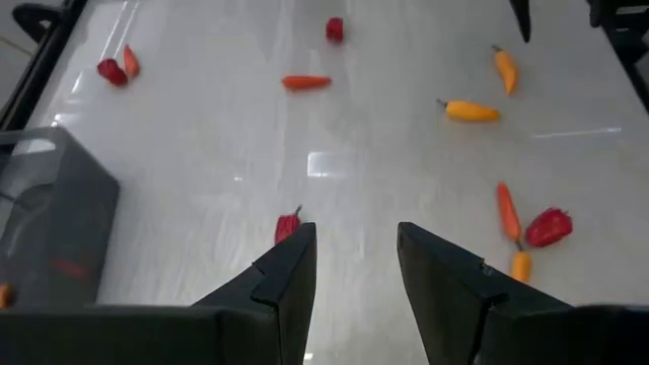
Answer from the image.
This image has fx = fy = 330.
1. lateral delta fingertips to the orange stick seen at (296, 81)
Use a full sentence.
The off-center distance of the orange stick seen at (296, 81) from the gripper centerline is 4.7 centimeters to the left.
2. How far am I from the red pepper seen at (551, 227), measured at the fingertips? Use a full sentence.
The red pepper seen at (551, 227) lies roughly 23.8 centimeters from the fingertips.
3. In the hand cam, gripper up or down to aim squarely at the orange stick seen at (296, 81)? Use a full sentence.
Aiming the end effector at the orange stick seen at (296, 81) requires, in the camera image, a move up.
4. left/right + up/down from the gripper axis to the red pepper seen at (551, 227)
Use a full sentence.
The sideways and vertical offset from the gripper's axis to the red pepper seen at (551, 227) is 17.5 centimeters to the right and 6.9 centimeters down.
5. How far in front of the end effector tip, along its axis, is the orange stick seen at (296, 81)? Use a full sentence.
Looking down the gripper's axis, the fingertips are behind the orange stick seen at (296, 81) by 31.1 centimeters.
